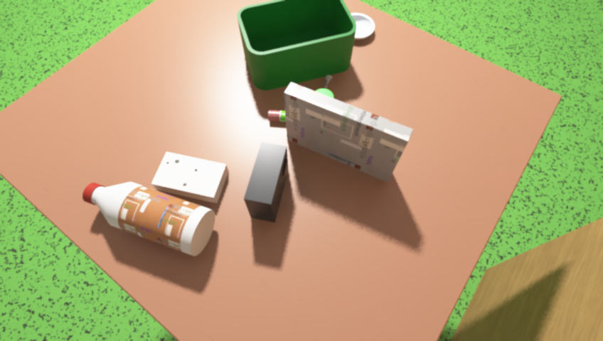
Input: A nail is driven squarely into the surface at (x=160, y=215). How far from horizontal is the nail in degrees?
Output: 83
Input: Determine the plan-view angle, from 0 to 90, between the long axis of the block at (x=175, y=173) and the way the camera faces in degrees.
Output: 77
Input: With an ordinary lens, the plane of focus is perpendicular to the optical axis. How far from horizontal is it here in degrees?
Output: 27
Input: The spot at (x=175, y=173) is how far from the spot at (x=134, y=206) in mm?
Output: 87
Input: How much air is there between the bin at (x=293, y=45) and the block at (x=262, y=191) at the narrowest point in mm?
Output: 156
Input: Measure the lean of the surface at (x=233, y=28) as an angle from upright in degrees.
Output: 90
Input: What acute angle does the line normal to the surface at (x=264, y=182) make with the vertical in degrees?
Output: 0
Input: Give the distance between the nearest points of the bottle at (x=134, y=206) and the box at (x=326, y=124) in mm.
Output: 173
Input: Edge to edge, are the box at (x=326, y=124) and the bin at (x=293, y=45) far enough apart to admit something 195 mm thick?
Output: no
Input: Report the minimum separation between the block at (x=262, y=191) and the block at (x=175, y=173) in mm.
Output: 56
